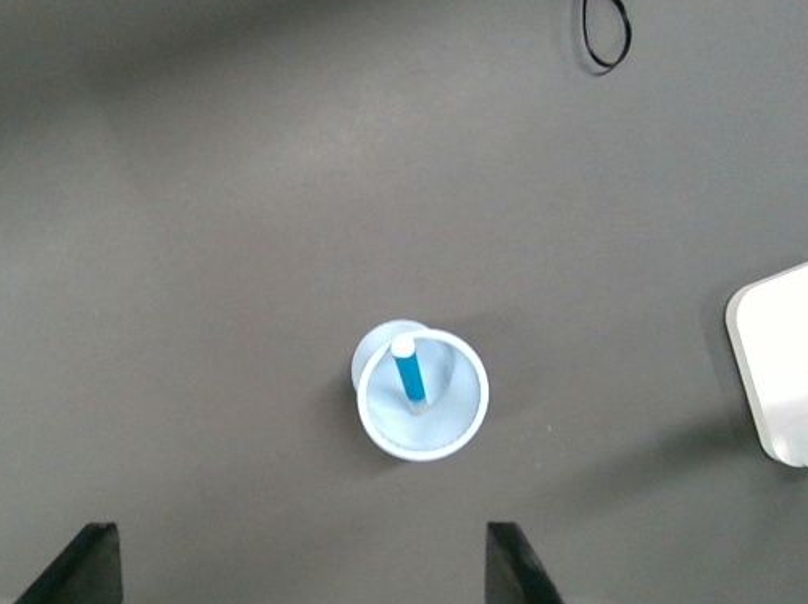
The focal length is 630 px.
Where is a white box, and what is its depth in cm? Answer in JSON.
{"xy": [795, 361], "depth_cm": 53.3}
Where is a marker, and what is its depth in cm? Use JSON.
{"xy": [407, 372], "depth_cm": 43.3}
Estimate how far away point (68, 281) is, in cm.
49.1
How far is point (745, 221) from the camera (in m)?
0.533
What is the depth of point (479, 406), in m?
0.434
